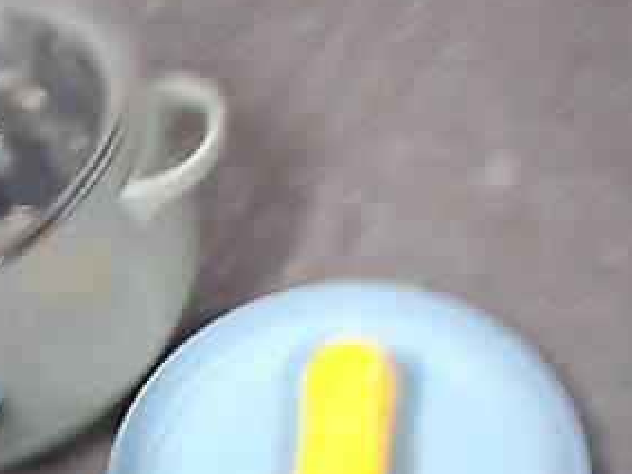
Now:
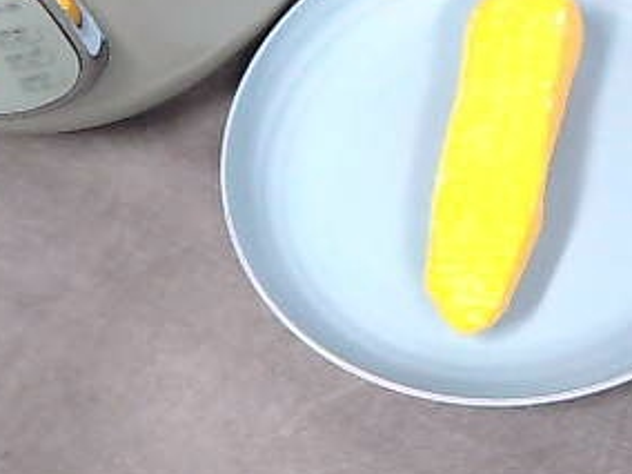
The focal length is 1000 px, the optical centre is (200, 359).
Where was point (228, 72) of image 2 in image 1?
[106, 421]
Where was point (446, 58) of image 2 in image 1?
[292, 400]
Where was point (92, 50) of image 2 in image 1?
out of view
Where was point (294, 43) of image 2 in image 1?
[165, 393]
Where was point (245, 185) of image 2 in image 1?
out of view
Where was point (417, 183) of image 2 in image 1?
out of view
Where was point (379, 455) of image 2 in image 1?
out of view
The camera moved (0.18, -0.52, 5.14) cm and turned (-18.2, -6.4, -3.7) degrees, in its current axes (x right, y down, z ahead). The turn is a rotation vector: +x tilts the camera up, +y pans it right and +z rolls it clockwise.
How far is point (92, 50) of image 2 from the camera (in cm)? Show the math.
Match in image 1: out of view, so can't triangulate
Depth ≈ 35.6 cm
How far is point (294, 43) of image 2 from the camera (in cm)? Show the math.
Match in image 1: (165, 393)
Lens distortion: small
Without the rotation = (165, 393) rotated by (18.2, 6.4, 3.7) degrees = (287, 68)
Shift in y = 68 − 43 = 25 px
Pixels from centre = 68 − 359 = -291 px
Depth = (focal length × move down − pixels from centre × move ahead) / shift = (1000 × (-0.52) − (-291) × 5.14) / 25 = (-520 − (-1495.74)) / 25 = 975.74 / 25 = 39.0 cm
